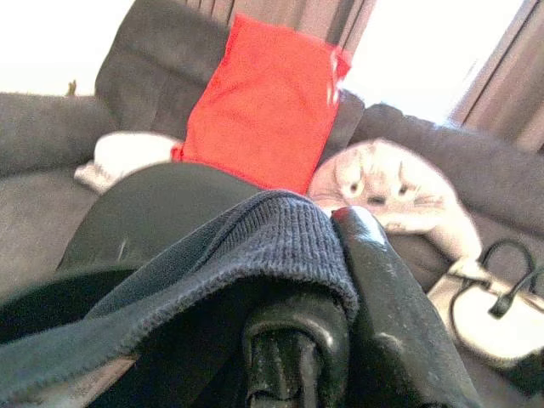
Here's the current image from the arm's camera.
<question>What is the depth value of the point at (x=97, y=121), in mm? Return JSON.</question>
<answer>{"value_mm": 1012}</answer>
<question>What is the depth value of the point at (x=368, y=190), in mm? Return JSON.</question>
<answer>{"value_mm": 877}</answer>
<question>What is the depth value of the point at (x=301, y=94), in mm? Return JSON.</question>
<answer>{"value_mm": 960}</answer>
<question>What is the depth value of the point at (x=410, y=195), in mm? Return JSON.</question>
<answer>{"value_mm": 858}</answer>
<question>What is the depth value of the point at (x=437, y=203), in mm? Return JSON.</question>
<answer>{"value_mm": 870}</answer>
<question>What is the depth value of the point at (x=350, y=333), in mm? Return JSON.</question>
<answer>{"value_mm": 59}</answer>
